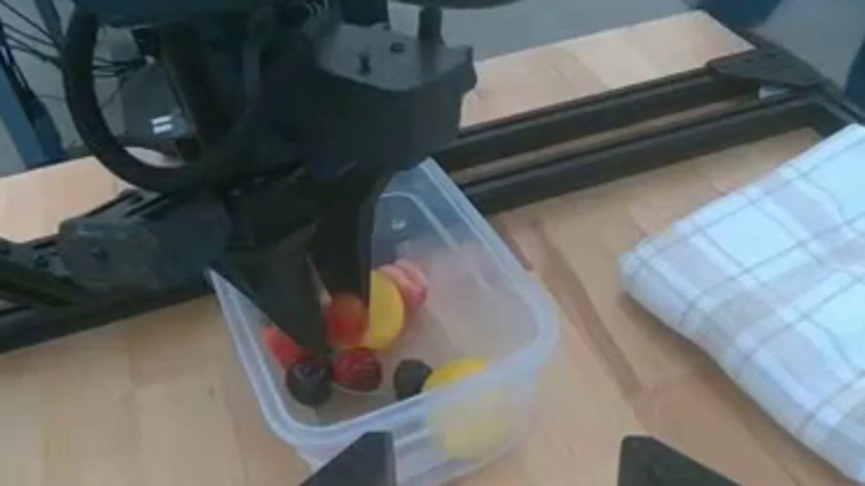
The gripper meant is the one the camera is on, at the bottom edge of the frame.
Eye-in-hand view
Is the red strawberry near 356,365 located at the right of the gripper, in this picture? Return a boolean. False
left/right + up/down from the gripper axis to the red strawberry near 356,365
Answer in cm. Left by 5.8 centimeters, then down by 8.4 centimeters
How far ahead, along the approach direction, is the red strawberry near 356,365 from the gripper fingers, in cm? 25.7 centimeters
